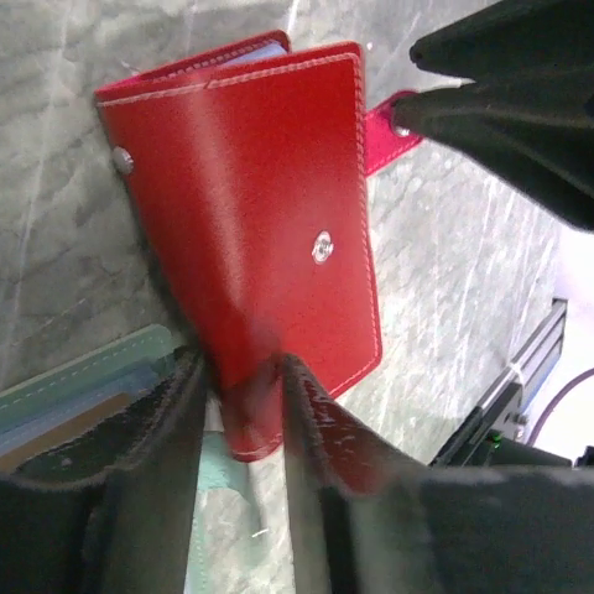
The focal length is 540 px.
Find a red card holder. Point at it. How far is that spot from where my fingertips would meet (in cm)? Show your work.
Where the fingertips would meet: at (244, 363), depth ~ 14.9 cm
Red card holder: at (239, 135), depth ~ 12.5 cm
Forward = object depth - fingertip depth = 12.5 - 14.9 = -2.4 cm
Right of the fingertips ~ 0.0 cm
Down from the fingertips ~ -5.6 cm
Total distance = sqrt(forward**2 + right**2 + down**2) = sqrt((-2.4)**2 + 0.0**2 + (-5.6)**2) = 6.1 cm
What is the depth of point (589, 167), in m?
0.16
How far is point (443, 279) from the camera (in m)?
0.32
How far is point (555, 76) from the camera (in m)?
0.14
